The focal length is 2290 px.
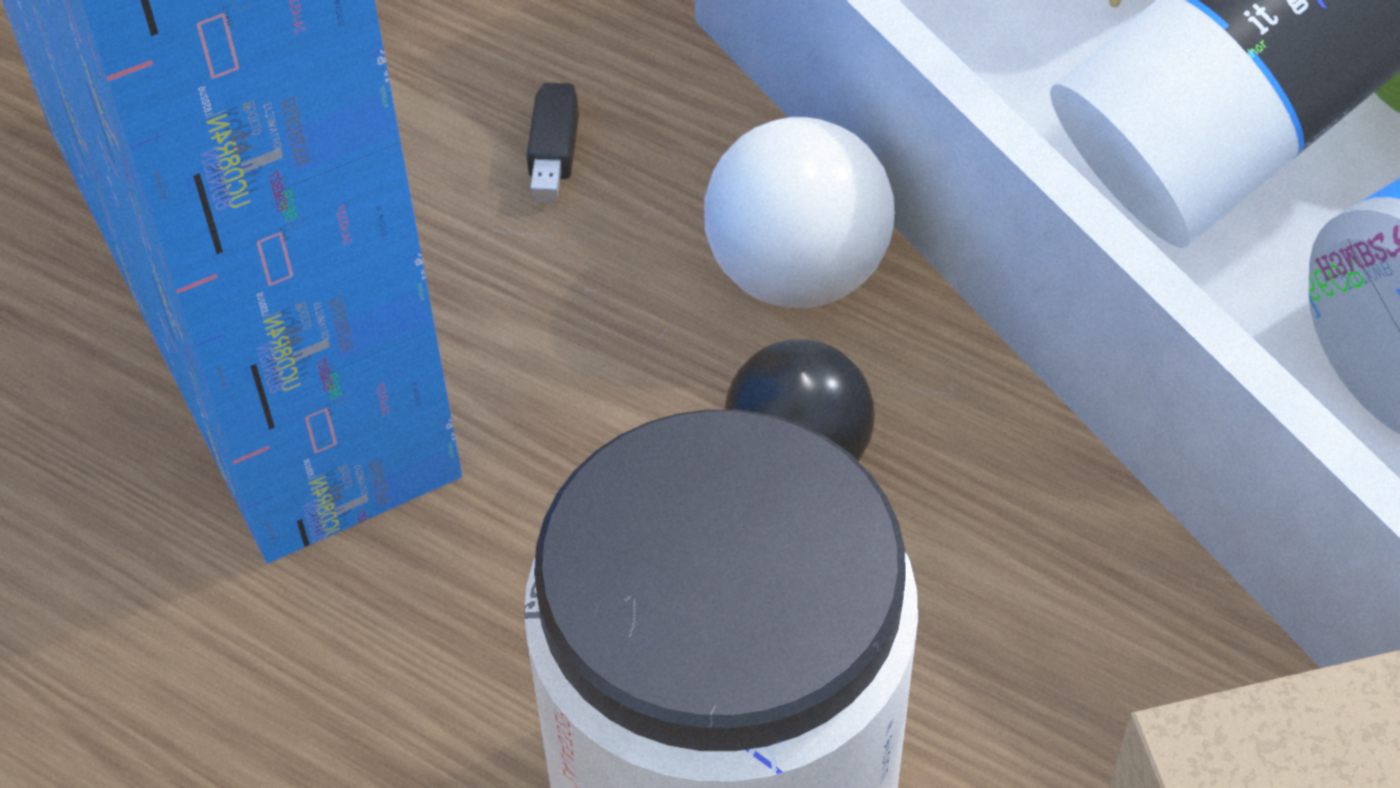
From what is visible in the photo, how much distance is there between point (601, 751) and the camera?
500 millimetres

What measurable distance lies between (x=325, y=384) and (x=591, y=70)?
0.653ft

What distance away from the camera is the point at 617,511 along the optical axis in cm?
51.0

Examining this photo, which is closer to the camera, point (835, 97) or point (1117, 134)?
point (1117, 134)

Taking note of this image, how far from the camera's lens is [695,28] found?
77.0 centimetres

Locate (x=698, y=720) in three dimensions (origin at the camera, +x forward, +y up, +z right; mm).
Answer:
(480, -68, 0)

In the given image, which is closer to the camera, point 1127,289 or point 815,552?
point 815,552

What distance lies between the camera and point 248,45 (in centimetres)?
50.1

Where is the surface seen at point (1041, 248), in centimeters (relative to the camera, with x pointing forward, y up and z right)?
(64.4, 4.1, 9.6)

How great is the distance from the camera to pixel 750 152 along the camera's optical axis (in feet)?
2.188

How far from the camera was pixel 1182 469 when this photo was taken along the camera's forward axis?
0.637 m

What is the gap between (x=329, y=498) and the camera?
64.0cm

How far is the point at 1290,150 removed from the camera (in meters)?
0.643

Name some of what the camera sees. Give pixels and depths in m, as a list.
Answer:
- ball (799, 212): 0.657 m
- plug (552, 139): 0.726 m

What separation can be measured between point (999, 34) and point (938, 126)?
0.113m

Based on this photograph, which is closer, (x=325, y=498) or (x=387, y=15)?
(x=325, y=498)

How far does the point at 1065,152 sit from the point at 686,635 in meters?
0.297

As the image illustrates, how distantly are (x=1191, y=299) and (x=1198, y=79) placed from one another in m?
0.065
